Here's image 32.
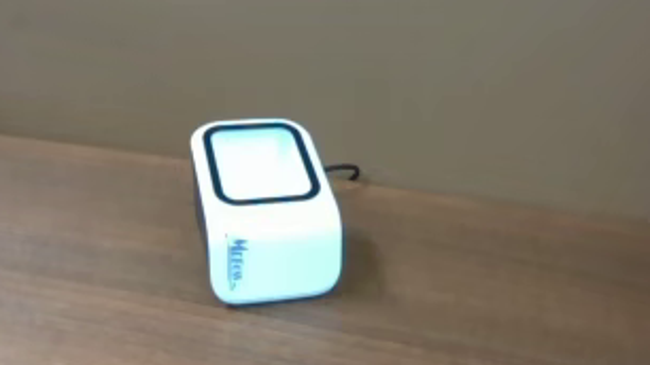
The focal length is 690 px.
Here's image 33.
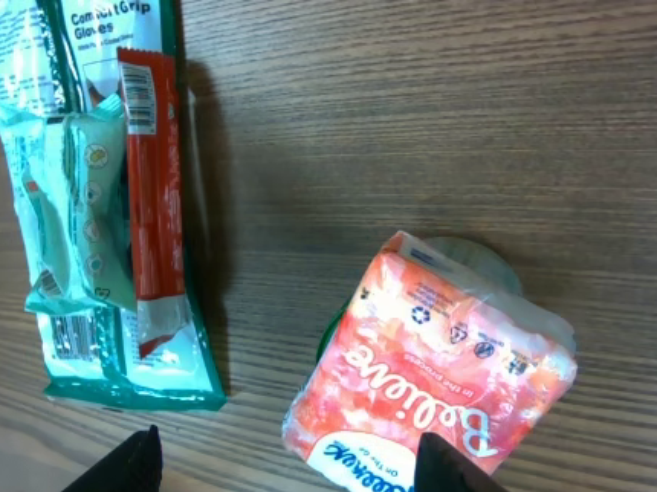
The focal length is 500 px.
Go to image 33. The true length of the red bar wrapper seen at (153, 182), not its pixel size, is 5.8 inches.
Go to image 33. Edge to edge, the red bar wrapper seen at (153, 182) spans 1.0 inches.
